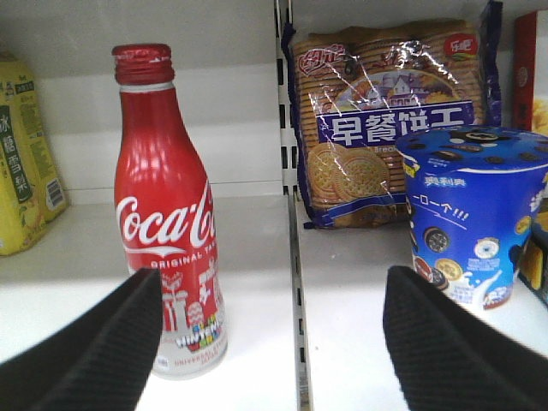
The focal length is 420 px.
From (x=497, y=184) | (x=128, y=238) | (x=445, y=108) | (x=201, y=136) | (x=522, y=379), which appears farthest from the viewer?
(x=201, y=136)

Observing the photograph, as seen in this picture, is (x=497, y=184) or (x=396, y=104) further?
(x=396, y=104)

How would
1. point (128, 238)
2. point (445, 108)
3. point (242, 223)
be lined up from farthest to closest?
point (242, 223), point (445, 108), point (128, 238)

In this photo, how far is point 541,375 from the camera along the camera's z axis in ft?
0.220

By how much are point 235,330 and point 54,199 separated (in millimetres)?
310

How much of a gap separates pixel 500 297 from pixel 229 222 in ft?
0.862

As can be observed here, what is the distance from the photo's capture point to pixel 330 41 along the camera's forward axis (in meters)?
0.386

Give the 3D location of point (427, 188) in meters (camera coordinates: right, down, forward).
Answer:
(0.098, -0.002, 0.269)

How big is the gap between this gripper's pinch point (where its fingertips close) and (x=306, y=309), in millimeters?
193

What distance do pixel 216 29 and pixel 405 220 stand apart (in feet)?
0.905

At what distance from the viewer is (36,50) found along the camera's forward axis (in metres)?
0.463

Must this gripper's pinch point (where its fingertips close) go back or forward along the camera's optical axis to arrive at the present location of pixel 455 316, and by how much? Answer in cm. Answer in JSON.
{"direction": "back", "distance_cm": 3.2}

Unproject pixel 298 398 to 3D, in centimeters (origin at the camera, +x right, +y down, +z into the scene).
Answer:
(1.4, 11.5, 23.5)

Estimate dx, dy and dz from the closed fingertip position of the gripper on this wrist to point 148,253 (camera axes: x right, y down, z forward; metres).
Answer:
(-0.065, 0.002, 0.100)

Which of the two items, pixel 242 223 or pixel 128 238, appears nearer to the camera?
pixel 128 238

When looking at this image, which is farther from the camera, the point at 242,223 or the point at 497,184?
the point at 242,223

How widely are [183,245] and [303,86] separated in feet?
0.750

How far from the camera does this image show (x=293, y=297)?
1.059 feet

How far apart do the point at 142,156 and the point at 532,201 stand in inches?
8.87

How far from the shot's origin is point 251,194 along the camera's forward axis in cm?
52.0

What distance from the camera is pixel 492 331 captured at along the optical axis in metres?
0.083

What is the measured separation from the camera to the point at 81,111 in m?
0.488

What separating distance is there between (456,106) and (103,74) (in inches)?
14.48

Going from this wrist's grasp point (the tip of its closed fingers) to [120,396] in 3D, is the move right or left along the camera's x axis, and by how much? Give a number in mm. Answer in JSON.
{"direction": "left", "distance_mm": 32}

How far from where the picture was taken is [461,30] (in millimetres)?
374

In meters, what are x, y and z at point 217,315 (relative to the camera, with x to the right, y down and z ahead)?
(-0.033, 0.074, 0.254)

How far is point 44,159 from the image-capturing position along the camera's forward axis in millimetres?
479
